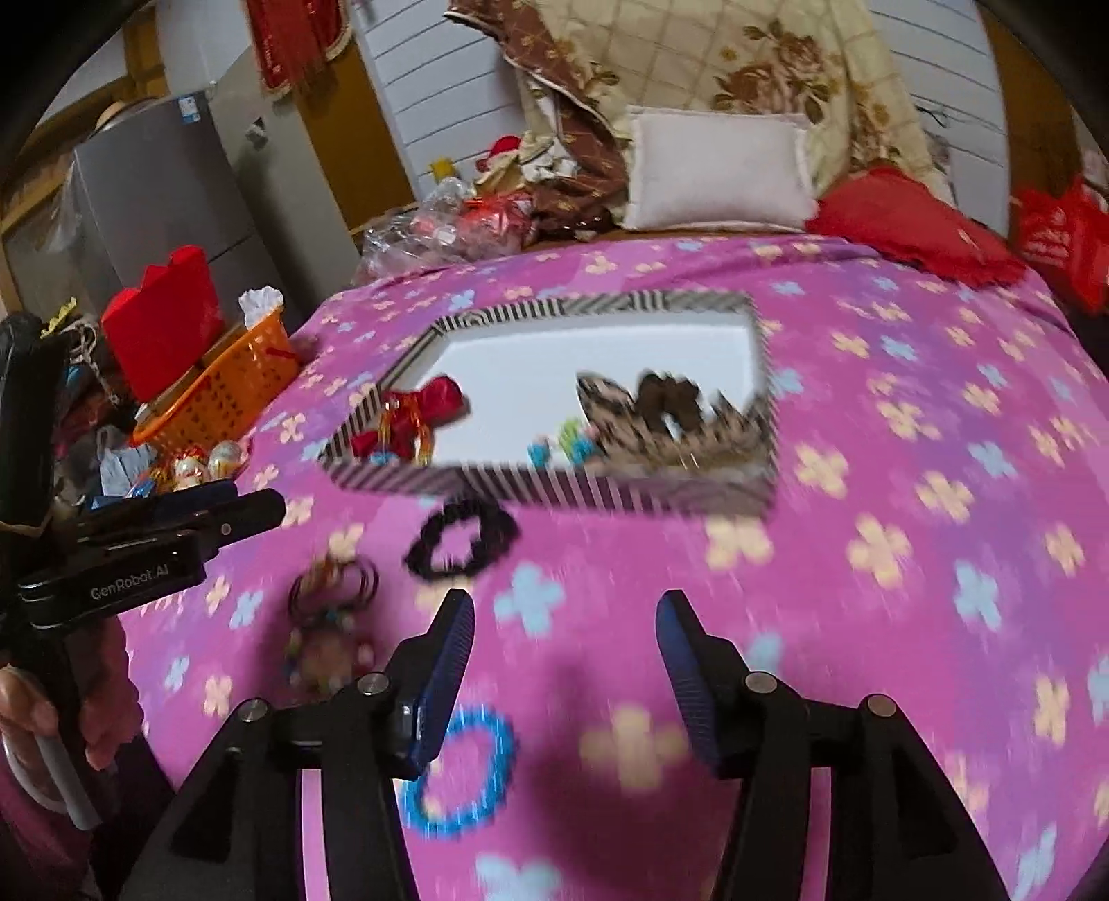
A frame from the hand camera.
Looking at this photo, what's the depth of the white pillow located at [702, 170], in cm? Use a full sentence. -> The z-distance from the camera to the white pillow located at [702, 170] is 65.6 cm.
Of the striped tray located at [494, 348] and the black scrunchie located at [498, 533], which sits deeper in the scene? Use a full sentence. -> Of the two, the striped tray located at [494, 348] and the black scrunchie located at [498, 533], the farther is the striped tray.
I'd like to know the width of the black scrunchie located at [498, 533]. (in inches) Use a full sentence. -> The breadth of the black scrunchie located at [498, 533] is about 2.5 in.
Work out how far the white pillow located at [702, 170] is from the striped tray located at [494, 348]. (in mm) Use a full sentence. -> The real-world distance between the white pillow located at [702, 170] and the striped tray located at [494, 348] is approximately 667 mm.
